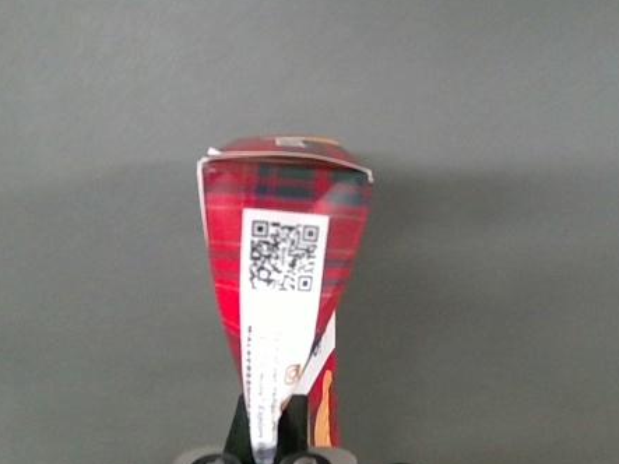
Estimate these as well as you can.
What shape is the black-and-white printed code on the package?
The printed code is square.

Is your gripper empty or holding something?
Holding something

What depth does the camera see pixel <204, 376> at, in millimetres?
329mm.

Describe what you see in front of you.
Your gripper, at the bottom of the view, is holding a red tartan-patterned package with a white label that has a QR code on it. Behind it is a plain grey surface with soft shadows.

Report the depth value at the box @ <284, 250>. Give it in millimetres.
126mm.

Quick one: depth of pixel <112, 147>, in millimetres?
296mm.

